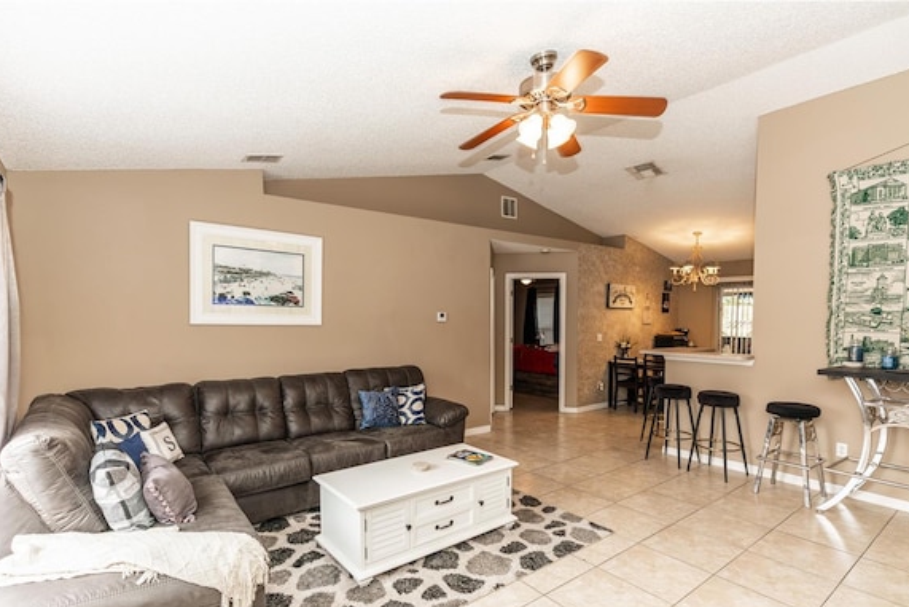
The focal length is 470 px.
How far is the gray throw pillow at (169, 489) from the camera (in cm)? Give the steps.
Edge pixels: (161, 456), (161, 524)
True size ≈ 33.1 cm
Apparent size = 524 - 456 = 68 px
Distance from the camera = focal length · true size / apparent size = 470 · 33.1 / 68 = 228.8 cm
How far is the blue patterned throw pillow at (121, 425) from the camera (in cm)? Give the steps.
Edge pixels: (91, 434), (152, 422)
True size ≈ 41.1 cm
Apparent size = √((152 - 91)² + (434 - 422)²) = 62 px
Distance from the camera = focal length · true size / apparent size = 470 · 41.1 / 62 = 311.6 cm
